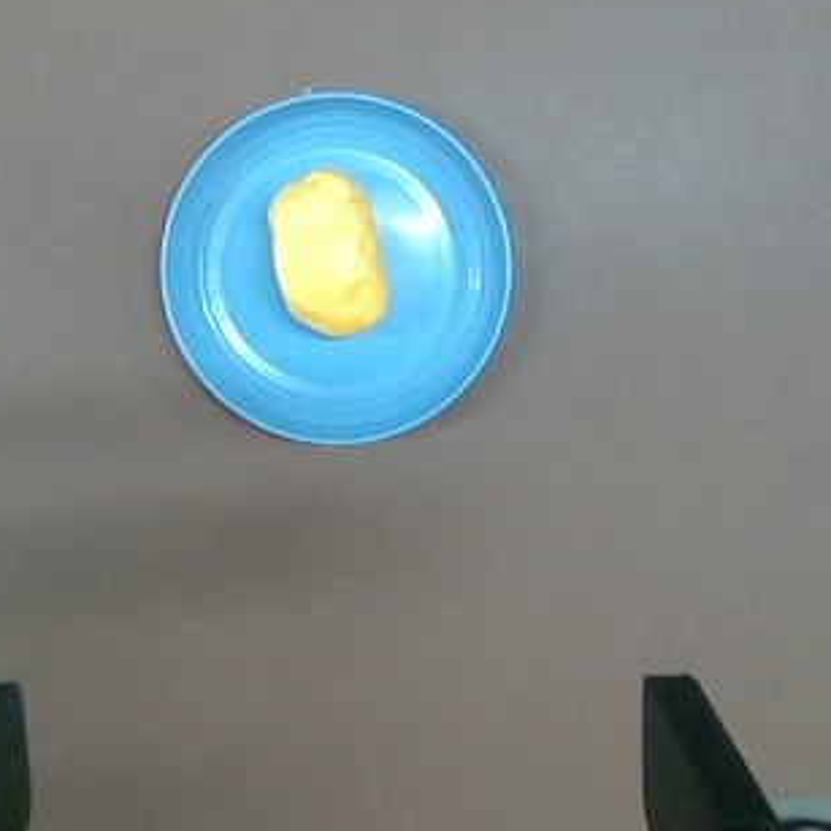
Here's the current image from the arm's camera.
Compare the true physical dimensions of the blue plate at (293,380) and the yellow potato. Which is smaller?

yellow potato

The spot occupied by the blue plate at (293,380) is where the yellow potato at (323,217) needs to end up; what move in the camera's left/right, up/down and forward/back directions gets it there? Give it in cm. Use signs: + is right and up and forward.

[-2.0, -8.8, 4.4]

